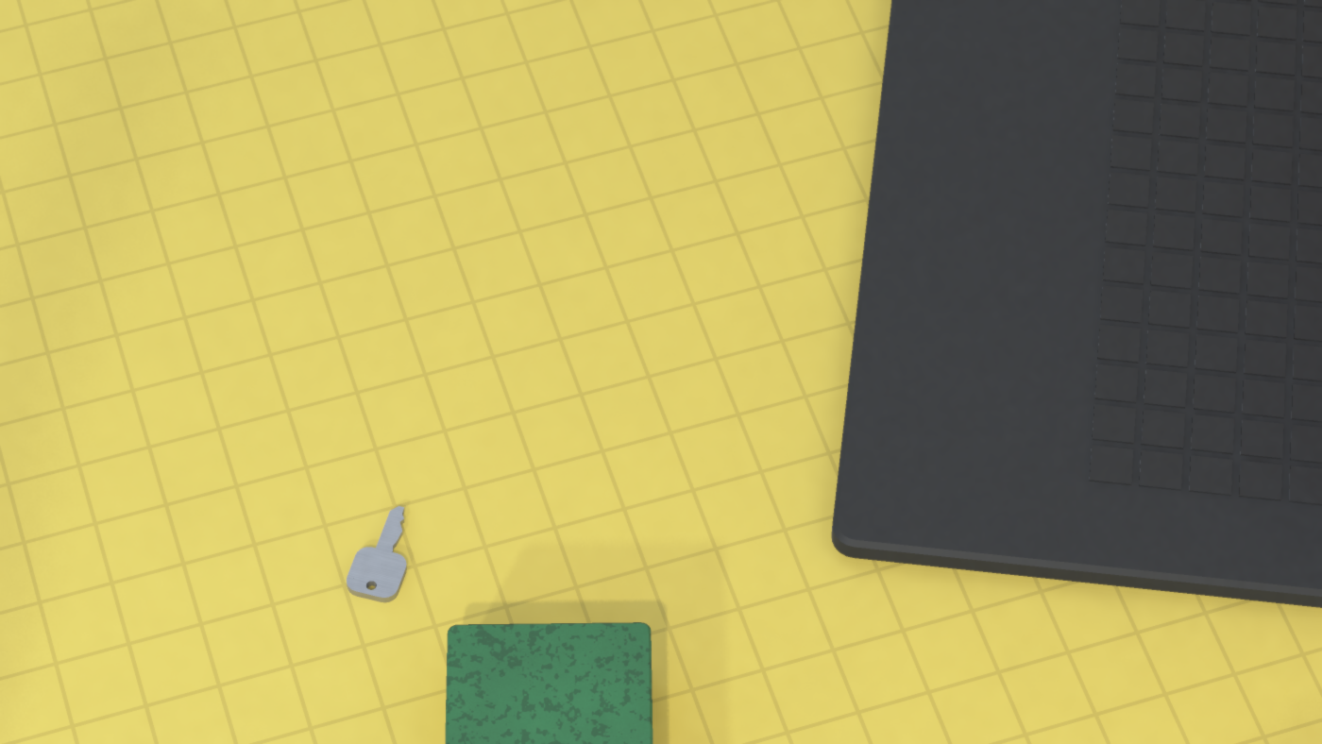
Question: Can you tell if the key at (380, 564) is more than 1 m away from the camera? (yes/no)
Answer: yes

Question: Estimate how far from the lens point (78, 639) is. Use m. No need to be exact. Leave out the unit.
Answer: 1.4

Question: How far away from the viewer does point (191, 403) sit? Use m. No need to be exact. Leave out the unit.
Answer: 1.4

Question: At what distance from the camera does point (620, 628) appear? Use m. No need to be exact. Leave out the unit.
Answer: 1.3

Question: Tell me the distance from the viewpoint to point (915, 657). Use m. No need to be exact. Leave out the unit.
Answer: 1.4

Question: Camera distance of point (1274, 152)? Use m. No need to be exact. Leave out the unit.
Answer: 1.5

Question: In three-dimensional space, how far apart are point (1274, 152) and the key at (380, 564)? Use m. No need to be exact. Leave out the unit.
Answer: 0.4

